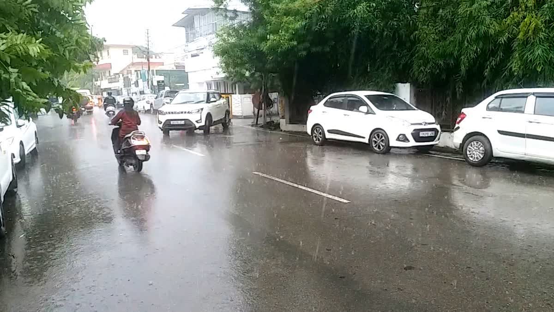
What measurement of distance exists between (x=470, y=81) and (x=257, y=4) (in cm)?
836

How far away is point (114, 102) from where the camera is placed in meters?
36.1

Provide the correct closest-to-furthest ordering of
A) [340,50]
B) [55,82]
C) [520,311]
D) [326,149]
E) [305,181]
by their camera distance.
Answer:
[520,311], [55,82], [305,181], [326,149], [340,50]

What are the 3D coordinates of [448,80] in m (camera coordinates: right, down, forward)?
(5.27, -2.31, 15.16)

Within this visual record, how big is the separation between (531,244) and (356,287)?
2376 millimetres

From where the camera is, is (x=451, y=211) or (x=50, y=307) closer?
(x=50, y=307)

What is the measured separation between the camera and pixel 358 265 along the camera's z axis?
197 inches

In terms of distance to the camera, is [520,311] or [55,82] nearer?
[520,311]

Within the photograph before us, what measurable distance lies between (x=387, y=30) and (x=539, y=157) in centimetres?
668

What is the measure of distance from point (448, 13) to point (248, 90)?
22.4 meters

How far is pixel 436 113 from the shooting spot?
16094mm

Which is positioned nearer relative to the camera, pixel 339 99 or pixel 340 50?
pixel 339 99

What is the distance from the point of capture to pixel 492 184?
880cm

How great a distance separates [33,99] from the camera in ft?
15.3

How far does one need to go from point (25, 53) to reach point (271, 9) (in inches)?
516

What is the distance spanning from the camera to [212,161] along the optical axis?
12.0 metres

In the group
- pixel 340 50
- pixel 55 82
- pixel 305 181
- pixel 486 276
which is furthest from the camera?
pixel 340 50

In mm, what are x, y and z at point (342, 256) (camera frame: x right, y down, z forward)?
(697, 1070, 5277)

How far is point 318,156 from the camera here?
12562 mm

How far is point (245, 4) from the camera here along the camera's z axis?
1978 centimetres

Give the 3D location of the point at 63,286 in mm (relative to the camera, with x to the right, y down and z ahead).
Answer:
(-2037, 1246, 4715)

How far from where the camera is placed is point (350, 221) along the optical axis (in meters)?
6.61

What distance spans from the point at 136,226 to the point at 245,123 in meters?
19.3
